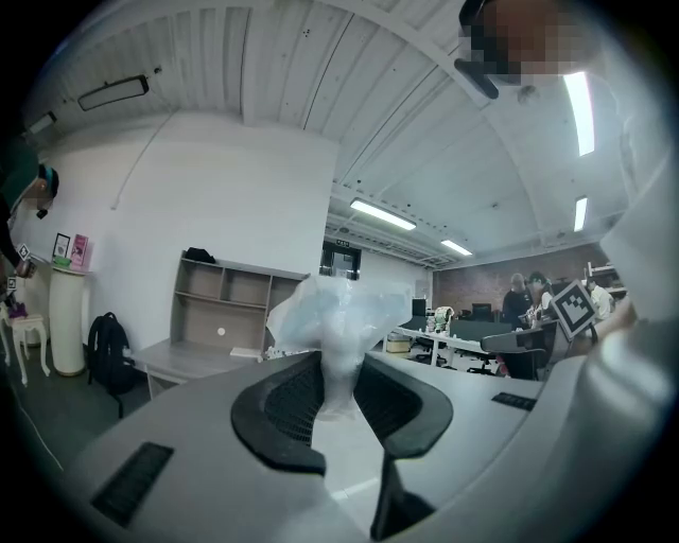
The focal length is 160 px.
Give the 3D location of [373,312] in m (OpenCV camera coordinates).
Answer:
(0.020, 0.024, 0.087)

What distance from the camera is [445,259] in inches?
178.08

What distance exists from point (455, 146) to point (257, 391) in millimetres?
2307

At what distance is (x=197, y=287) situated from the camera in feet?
2.874

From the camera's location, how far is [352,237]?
159.88 inches

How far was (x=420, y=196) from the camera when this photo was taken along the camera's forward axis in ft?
7.439

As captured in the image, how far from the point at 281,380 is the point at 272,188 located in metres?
1.417

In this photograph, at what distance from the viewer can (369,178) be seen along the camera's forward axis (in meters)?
2.092

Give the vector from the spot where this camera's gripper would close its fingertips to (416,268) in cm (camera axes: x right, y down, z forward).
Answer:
(269.6, -10.0, 510.4)

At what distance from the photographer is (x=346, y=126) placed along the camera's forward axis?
1347mm

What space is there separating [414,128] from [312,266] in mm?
1735

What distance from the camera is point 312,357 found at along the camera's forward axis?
3.47 inches

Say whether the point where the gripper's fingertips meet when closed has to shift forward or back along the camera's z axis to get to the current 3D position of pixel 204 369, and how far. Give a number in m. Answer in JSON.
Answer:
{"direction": "forward", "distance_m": 0.455}

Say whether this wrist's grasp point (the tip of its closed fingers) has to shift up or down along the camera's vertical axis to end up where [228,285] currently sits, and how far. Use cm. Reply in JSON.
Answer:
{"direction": "down", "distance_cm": 5.5}

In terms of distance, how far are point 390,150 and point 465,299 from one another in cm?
461.5

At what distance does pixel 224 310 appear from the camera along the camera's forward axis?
0.941 m

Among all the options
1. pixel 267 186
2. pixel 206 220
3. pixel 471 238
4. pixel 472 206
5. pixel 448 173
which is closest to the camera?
pixel 206 220

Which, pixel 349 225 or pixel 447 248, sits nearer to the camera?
pixel 349 225

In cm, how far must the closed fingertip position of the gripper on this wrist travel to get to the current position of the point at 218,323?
119.7

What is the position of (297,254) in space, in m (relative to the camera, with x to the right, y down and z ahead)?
(-0.313, -0.124, 1.193)

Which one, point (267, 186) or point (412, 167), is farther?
point (412, 167)

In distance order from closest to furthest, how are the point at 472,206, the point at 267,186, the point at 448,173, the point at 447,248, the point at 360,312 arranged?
the point at 360,312 < the point at 267,186 < the point at 448,173 < the point at 472,206 < the point at 447,248

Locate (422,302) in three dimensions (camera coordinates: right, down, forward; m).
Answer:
(1.388, 0.539, 2.423)

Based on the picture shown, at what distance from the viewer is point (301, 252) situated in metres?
1.207

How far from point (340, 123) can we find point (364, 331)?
199.6 centimetres

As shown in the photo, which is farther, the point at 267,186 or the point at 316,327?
the point at 267,186

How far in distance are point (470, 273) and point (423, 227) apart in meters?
2.605
